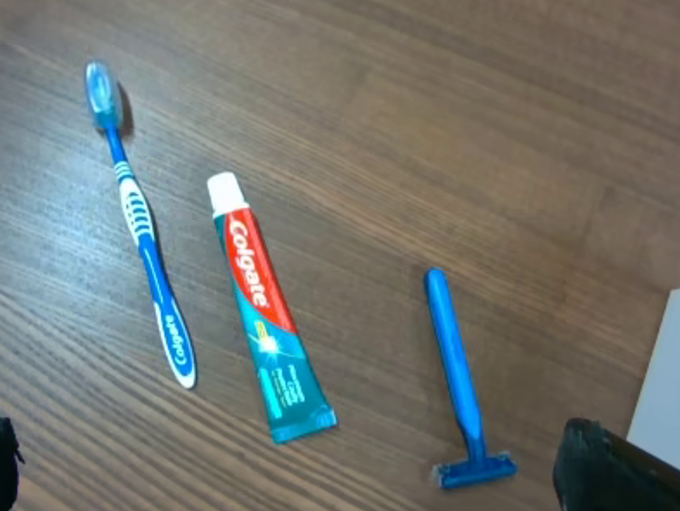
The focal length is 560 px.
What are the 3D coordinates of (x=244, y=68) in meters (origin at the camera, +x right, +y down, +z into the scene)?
(-0.059, -0.115, 0.339)

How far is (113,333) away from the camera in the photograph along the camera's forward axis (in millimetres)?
292

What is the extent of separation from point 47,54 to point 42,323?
16.1cm

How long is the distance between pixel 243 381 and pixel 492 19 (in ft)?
0.92

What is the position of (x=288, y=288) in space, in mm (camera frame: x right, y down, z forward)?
(-30, 18, 313)

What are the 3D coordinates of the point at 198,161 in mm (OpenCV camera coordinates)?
(-83, -54, 320)

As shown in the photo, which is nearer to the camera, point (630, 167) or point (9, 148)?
point (9, 148)

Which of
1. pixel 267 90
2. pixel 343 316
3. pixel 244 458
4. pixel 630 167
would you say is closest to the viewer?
pixel 244 458

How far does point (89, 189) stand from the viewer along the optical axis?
0.31 meters

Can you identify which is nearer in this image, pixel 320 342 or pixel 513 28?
pixel 320 342

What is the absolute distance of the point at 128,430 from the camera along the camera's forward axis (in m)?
0.28

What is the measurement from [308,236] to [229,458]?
12.7 cm

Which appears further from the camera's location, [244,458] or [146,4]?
[146,4]

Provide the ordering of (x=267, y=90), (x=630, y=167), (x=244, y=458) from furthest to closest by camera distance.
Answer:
(x=630, y=167) > (x=267, y=90) > (x=244, y=458)

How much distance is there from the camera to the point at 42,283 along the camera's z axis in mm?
291

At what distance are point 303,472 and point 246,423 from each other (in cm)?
3.9

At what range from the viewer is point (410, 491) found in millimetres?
300

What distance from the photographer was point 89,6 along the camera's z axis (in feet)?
1.09

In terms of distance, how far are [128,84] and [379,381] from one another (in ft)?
0.74

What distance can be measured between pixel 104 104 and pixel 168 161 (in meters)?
0.05

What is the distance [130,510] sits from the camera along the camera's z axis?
0.28 m

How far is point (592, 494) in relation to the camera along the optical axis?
88 mm

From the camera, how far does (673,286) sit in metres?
0.35
